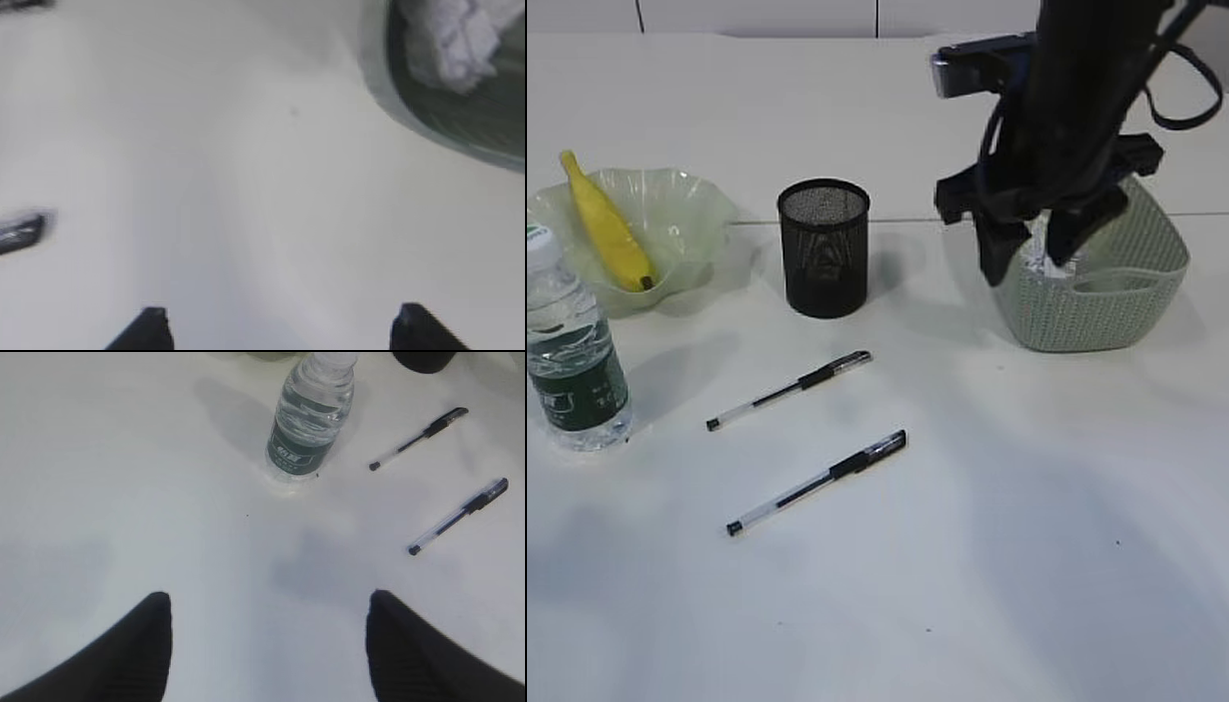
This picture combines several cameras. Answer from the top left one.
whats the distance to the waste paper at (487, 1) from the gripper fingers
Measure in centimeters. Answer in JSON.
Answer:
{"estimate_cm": 15.7}
